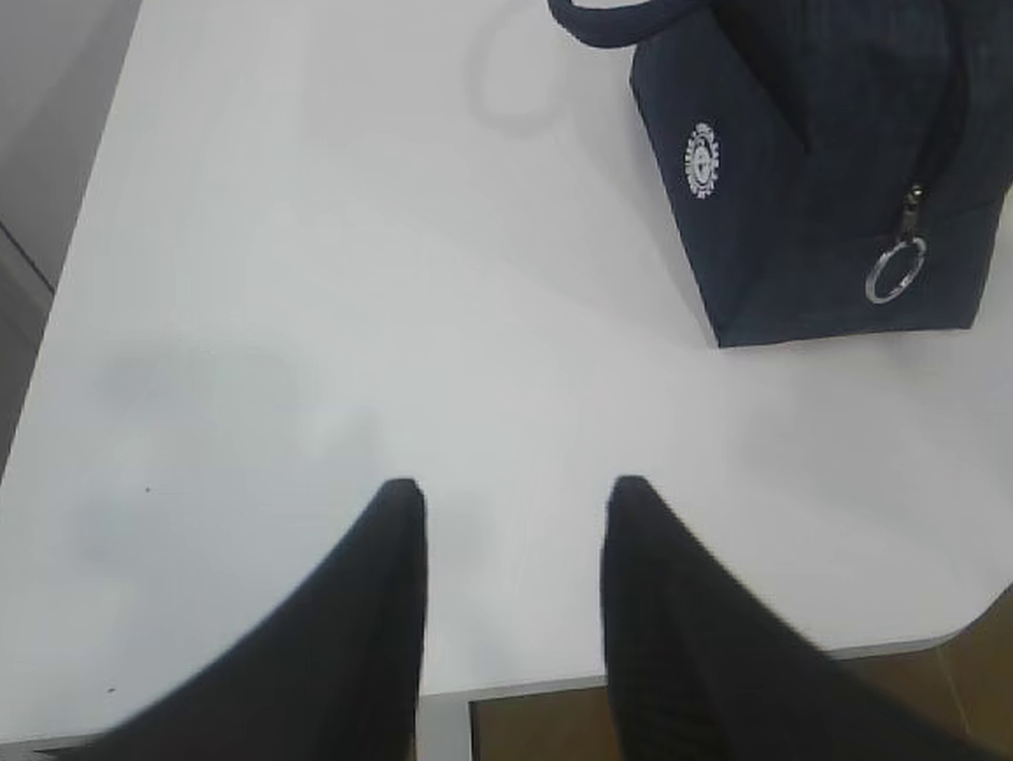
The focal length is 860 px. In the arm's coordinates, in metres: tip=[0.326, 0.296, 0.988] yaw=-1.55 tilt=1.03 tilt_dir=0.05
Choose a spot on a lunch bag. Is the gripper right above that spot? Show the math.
Lunch bag: at (829, 130)
Going straight down, the gripper lands: below the picture
Error right in the picture ≈ 0.111 m
Error up in the picture ≈ 0.197 m
Picture right, in the arm's axes = (cos(yaw), sin(yaw)) = (cos(-1.55), sin(-1.55)) = (0.021, -1.000)
Picture up, in the arm's axes = (-sin(yaw), cos(yaw)) = (1.000, 0.021)
Move = error right × picture right + error up × picture up = 0.111 × (0.021, -1.000) + 0.197 × (1.000, 0.021) = (0.199, -0.107) m
Goal = tip + move = (0.326, 0.296) + (0.199, -0.107) = (0.525, 0.189) m
Distance to move = √(0.199² + (-0.107)²) = 0.226 m
Lined up (within 0.02 m)? 0.226 ≥ 0.02, so no
